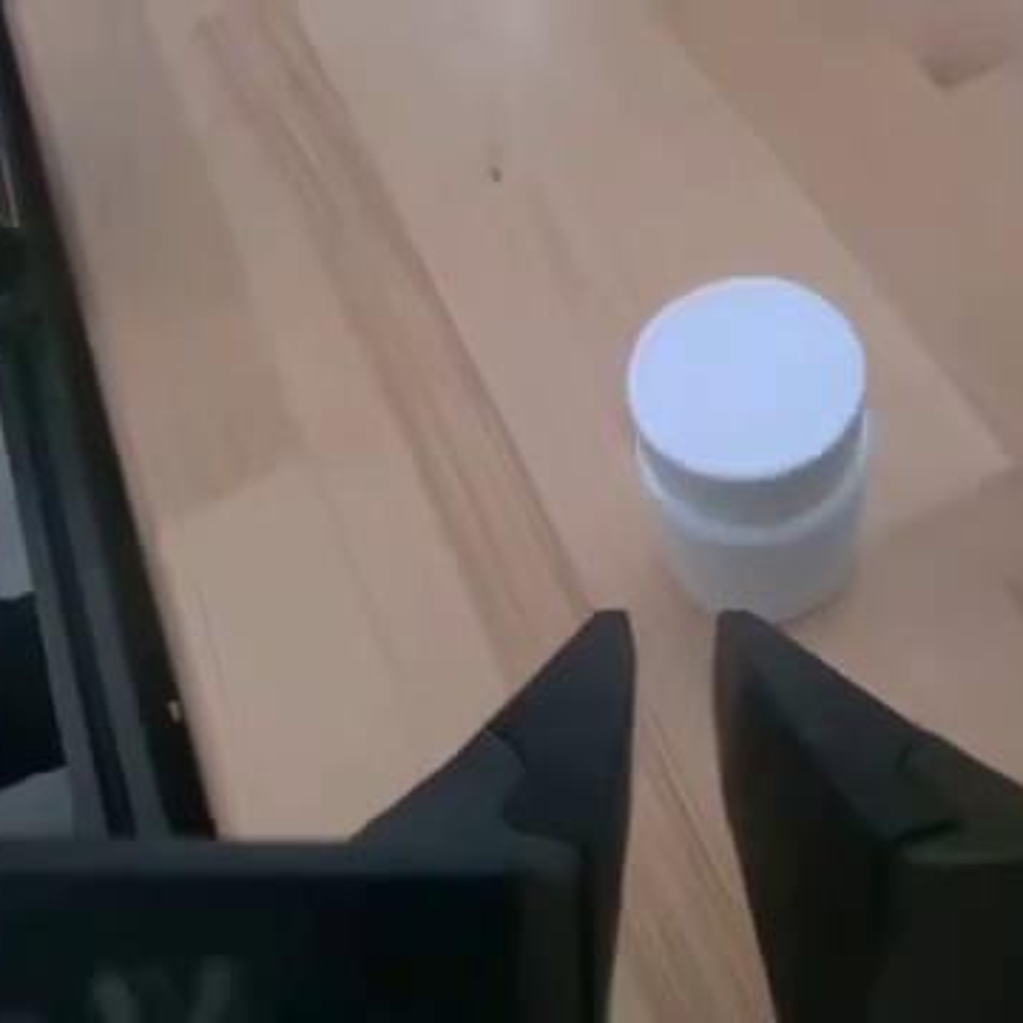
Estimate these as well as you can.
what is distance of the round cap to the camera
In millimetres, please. 139
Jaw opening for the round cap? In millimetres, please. 34
